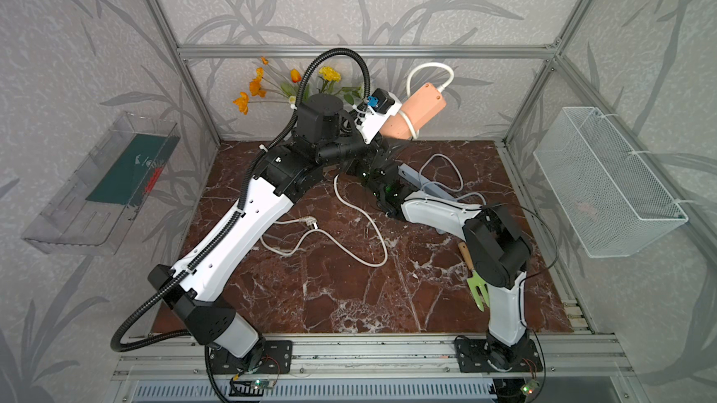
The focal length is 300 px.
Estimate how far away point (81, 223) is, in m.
0.63
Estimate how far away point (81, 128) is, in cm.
64.7
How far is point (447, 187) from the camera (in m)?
1.06
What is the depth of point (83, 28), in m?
0.65
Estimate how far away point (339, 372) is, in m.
0.74
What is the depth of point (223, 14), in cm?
88.8
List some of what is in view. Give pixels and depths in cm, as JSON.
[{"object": "white wire mesh basket", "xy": [619, 211], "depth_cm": 62.6}]
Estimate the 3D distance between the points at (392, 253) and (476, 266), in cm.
40.4
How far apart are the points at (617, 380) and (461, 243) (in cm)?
45.2
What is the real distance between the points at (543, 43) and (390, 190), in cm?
71.4
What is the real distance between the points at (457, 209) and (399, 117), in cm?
20.9
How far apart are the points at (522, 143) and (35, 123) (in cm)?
140.1
